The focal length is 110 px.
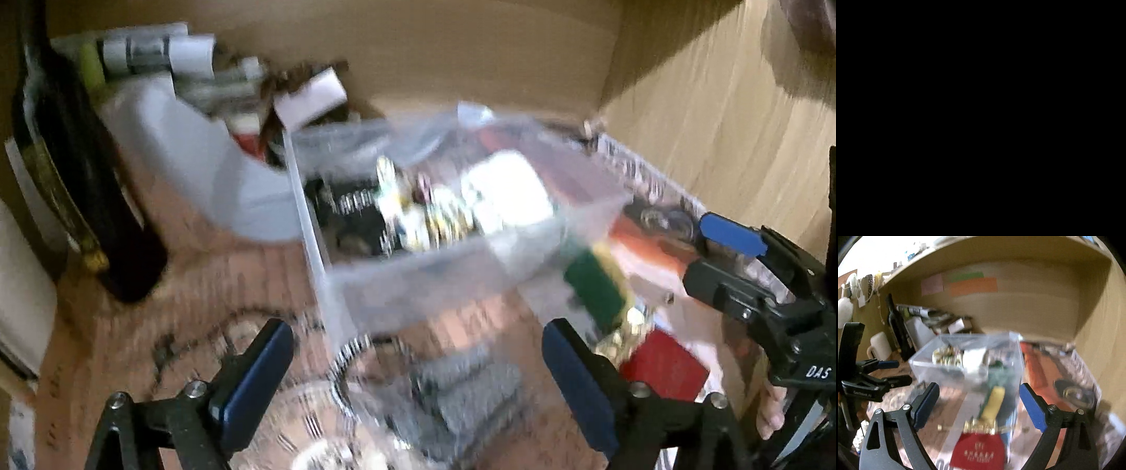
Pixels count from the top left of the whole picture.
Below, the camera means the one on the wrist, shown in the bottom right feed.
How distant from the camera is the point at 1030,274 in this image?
27.0cm

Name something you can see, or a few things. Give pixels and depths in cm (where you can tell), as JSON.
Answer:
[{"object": "dark bottle", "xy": [899, 333], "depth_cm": 33.8}, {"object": "magazine", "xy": [1072, 380], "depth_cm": 22.6}, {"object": "clear plastic box", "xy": [1016, 362]}, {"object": "red label", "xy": [978, 452]}, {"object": "floral scrunchie", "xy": [944, 356], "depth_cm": 26.2}, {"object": "white pouch", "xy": [975, 358], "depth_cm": 24.3}]

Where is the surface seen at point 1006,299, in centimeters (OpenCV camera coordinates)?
(9.7, -20.1, 35.6)

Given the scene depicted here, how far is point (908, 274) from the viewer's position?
0.848 feet

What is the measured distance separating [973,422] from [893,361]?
21.5cm

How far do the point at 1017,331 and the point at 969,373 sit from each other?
28.8 centimetres

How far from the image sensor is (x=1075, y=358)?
0.29m

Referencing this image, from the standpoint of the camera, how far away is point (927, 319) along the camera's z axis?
384 mm

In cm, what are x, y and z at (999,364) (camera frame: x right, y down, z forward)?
(4.8, 2.2, 26.8)

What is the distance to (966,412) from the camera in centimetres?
19.7

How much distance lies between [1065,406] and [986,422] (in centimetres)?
16.9

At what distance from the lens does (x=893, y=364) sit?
0.654 ft

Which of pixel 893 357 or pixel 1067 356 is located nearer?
pixel 1067 356

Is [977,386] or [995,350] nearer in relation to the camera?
[977,386]

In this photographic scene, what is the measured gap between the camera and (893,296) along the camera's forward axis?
1.182ft

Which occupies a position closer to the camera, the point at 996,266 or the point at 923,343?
the point at 996,266

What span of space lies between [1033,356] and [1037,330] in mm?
106

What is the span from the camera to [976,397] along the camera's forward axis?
0.23m
